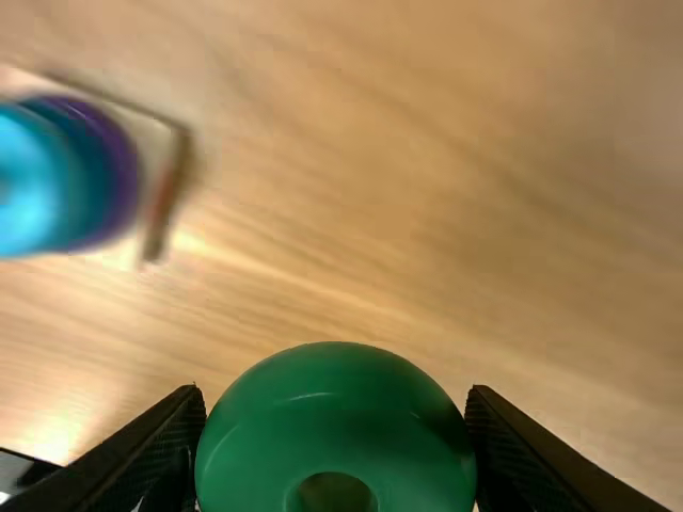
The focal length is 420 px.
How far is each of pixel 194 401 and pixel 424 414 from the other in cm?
5.0

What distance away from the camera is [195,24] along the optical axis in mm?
213

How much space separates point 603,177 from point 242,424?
0.245 m

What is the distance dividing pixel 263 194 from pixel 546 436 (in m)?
0.196

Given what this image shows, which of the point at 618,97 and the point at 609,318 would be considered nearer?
the point at 618,97

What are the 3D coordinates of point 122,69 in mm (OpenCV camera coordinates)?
(-113, -100, 218)

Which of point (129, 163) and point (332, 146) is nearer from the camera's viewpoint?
point (129, 163)

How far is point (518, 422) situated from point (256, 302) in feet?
0.645

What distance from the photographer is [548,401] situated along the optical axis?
27.2cm

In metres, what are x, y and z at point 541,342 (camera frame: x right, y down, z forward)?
(0.131, 0.054, 0.261)

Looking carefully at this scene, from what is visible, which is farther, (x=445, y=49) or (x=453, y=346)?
(x=453, y=346)

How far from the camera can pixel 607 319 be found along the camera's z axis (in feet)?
0.843

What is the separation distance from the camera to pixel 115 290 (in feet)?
0.820

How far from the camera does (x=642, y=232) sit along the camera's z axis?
0.796ft

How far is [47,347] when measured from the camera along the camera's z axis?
259mm

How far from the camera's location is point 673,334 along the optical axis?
0.260 meters

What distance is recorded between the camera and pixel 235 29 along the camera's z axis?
0.214 meters
